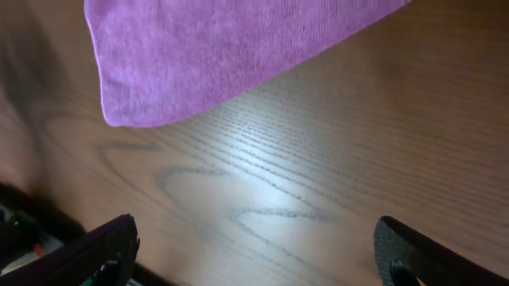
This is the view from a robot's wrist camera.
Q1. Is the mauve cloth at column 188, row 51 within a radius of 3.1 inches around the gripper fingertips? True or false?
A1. False

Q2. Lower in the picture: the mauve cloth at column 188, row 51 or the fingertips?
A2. The fingertips

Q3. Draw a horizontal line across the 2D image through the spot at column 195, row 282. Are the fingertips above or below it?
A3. Above

